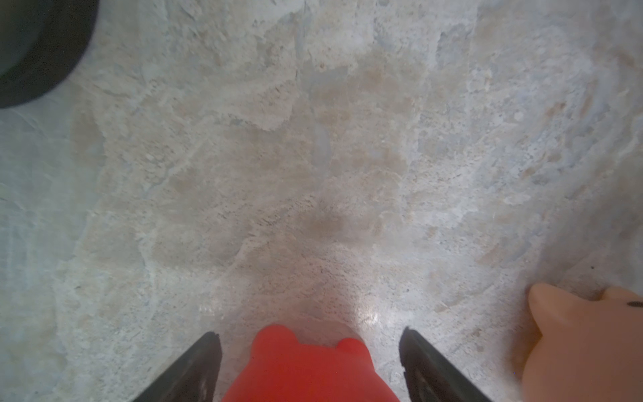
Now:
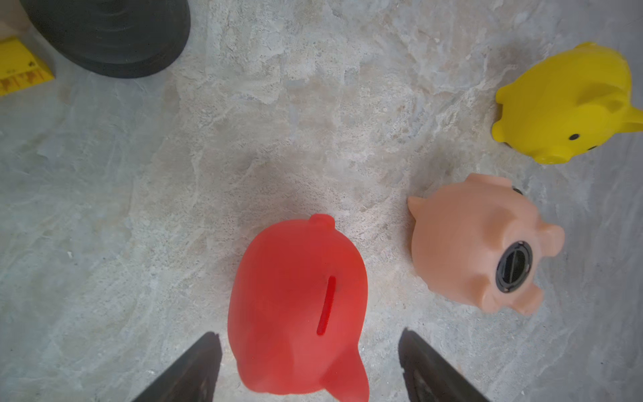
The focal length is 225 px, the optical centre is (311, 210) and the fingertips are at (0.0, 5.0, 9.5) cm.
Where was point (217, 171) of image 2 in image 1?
[185, 261]
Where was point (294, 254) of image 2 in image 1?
out of view
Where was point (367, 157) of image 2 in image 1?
[462, 218]
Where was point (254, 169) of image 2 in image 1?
[247, 254]
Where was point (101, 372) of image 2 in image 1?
out of view
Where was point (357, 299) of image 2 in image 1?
out of view
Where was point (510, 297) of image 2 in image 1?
out of view
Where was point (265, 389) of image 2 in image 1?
out of view
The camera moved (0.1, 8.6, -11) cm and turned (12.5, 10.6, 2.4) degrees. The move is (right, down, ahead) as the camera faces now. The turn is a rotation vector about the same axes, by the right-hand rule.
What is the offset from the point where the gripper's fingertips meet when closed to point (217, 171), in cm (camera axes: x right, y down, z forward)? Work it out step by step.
Match in image 1: (185, 261)
Lens distortion: small
Without the rotation = (185, 261) rotated by (-12.5, -10.6, -2.4) degrees = (112, 336)
Parallax in y = 336 − 171 = 165 px
Pixels from centre = 336 − 210 = 126 px
Depth = (focal length × move down − pixels from centre × move ahead) ÷ parallax = (225 × 8.6 − 126 × (-11)) ÷ 165 = (1935 − (-1386)) ÷ 165 = 3321 ÷ 165 = 20.1 cm
Right of the camera = (x − centre x) × depth ÷ focal length = (217 − 311) × 20.1 ÷ 225 = -8.4 cm
Down from the camera = (y − centre y) × depth ÷ focal length = (171 − 210) × 20.1 ÷ 225 = -3.5 cm
From the fingertips = (right, down, depth) − fingertips = (-8.4, -3.5, 20.1) − (0.0, 5.0, 9.5) = (-8.4, -8.5, 10.6) cm
Would the fingertips close on that exact spot? no
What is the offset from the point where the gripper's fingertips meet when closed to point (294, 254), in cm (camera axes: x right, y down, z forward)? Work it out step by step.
Match in image 1: out of view, so can't triangulate
Estimated depth ≈ 14.0 cm
Right of the camera ≈ -1.1 cm
Down from the camera ≈ 2.5 cm
From the fingertips = (right, down, depth) − fingertips = (-1.1, 2.5, 14.0) − (0.0, 5.0, 9.5) = (-1.1, -2.5, 4.5) cm
Would the fingertips close on that exact spot? no
